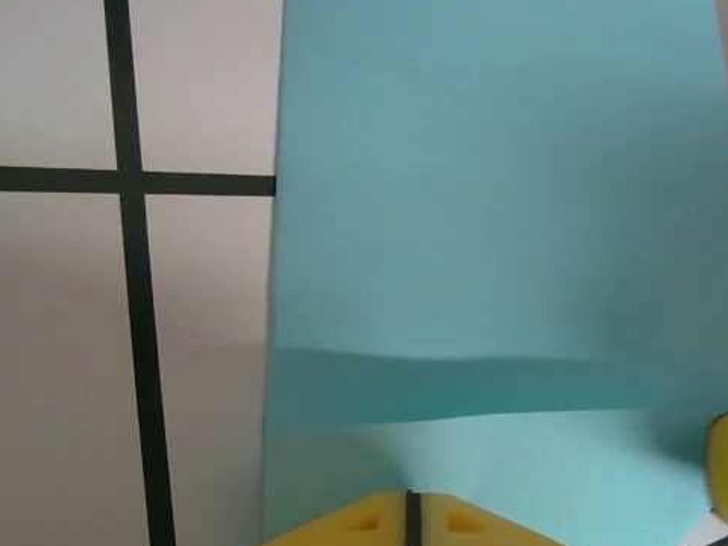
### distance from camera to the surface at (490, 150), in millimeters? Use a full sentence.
The camera sees the surface at (490, 150) at a depth of 141 millimeters.

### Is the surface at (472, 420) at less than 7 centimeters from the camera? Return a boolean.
False

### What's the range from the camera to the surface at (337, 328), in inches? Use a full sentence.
Measured from the camera, the surface at (337, 328) is 4.6 inches away.

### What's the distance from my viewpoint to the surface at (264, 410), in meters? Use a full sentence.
Relative to the camera, the surface at (264, 410) sits at a depth of 0.109 meters.

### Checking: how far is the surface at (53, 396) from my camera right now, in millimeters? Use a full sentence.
The estimated depth of the surface at (53, 396) from the camera is 95 millimeters.

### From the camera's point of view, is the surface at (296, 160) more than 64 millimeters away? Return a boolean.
True

